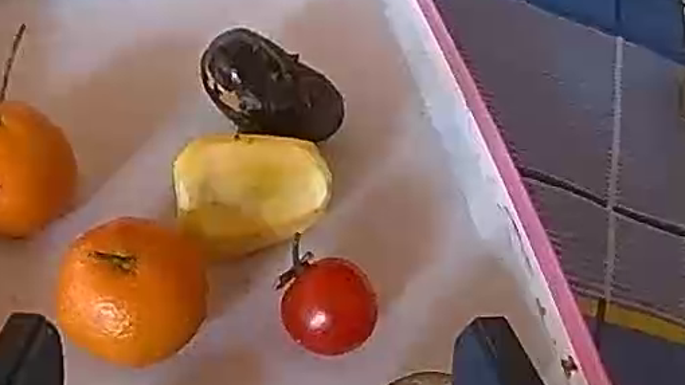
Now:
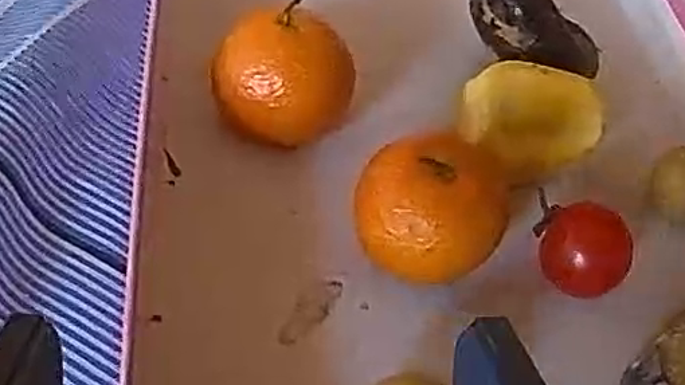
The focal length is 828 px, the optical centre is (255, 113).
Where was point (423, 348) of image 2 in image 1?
out of view
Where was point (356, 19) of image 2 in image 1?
[94, 94]
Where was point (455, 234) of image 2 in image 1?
[148, 320]
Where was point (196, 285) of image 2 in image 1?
out of view
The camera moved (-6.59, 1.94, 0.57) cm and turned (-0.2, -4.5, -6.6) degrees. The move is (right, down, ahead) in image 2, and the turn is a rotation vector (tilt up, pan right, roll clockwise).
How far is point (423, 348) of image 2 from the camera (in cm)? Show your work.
Same point in image 1: out of view, so can't triangulate
Depth by eye ≈ 20.1 cm
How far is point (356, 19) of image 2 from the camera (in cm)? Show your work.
Same point in image 1: (94, 94)
Lens distortion: small
Corrected for the turn = (94, 94) rotated by (0.2, 4.5, 6.6) degrees = (164, 77)
Parallax in x = 164 − 356 = -192 px
Pixels from centre = 164 − 255 = -91 px
Depth = (focal length × move right − pixels from centre × move ahead) / parallax = (828 × (-6.59) − (-91) × 0.57) / (-192) = (-5456.52 − (-51.87)) / (-192) = -5404.65 / (-192) = 28.1 cm
